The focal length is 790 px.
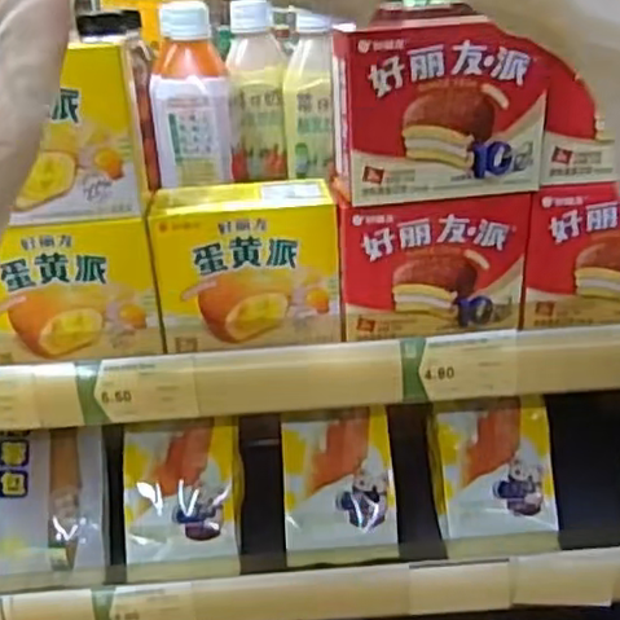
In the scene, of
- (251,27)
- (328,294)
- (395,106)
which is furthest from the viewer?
(251,27)

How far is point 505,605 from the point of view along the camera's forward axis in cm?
53.7

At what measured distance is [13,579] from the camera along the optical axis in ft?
1.778

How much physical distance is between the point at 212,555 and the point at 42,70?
36.6 centimetres

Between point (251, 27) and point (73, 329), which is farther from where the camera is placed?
point (251, 27)

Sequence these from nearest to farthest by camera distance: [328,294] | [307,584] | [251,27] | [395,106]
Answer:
[395,106], [328,294], [307,584], [251,27]

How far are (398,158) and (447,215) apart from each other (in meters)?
0.043

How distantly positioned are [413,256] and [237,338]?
11.3 centimetres

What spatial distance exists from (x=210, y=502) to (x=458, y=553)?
7.15 inches

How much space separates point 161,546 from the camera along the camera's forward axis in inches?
21.59

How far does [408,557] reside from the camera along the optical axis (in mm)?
556

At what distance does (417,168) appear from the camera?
1.439ft

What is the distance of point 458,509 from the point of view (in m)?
0.555

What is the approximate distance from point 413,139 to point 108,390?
0.732ft

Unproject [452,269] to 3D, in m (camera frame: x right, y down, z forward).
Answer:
(0.082, -0.022, 0.465)

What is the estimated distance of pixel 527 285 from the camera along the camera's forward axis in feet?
1.553

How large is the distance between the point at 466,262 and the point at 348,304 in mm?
72

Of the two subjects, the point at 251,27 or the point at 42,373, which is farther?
the point at 251,27

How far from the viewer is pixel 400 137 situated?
43.2cm

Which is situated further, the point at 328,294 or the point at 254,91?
the point at 254,91

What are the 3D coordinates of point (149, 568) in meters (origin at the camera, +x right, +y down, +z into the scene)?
(-0.116, 0.186, 0.551)

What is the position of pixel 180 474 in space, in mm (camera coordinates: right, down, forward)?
(-94, 119, 564)

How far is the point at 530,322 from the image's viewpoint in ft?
1.569
